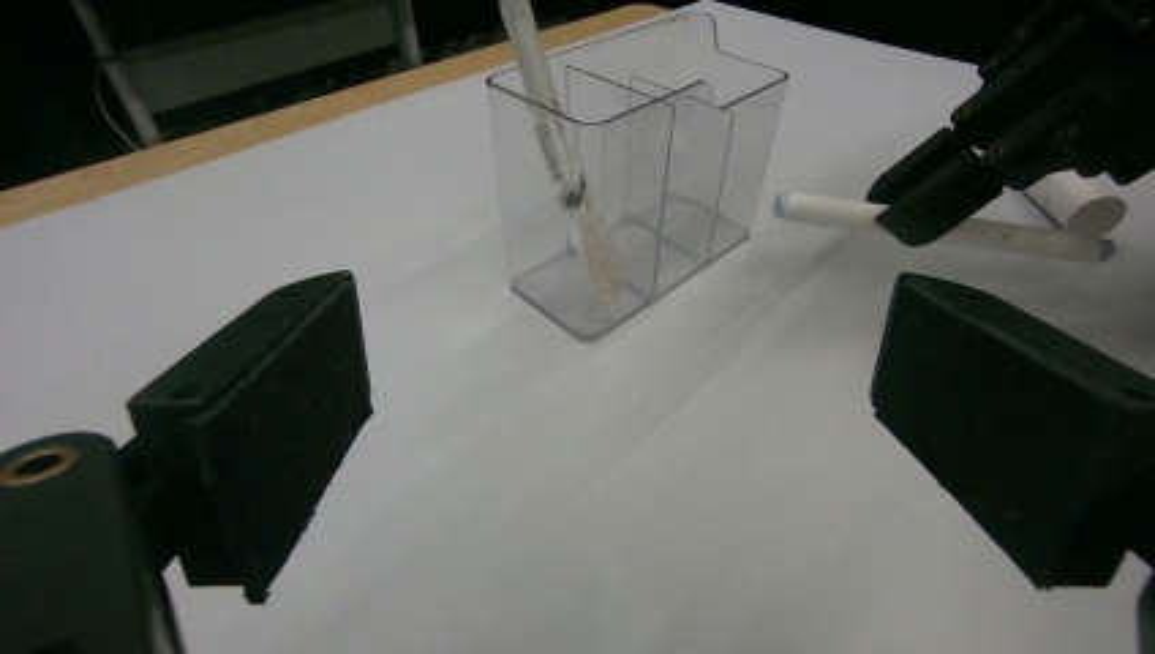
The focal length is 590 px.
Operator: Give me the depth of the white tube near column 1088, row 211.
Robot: Estimated at 30.4 centimeters.
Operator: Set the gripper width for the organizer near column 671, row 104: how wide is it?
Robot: Around 13.2 centimeters across.
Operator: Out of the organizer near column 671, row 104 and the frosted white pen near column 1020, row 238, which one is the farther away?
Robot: The farther one is the frosted white pen.
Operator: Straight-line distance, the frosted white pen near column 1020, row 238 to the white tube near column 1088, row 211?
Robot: That's roughly 9.0 centimeters.
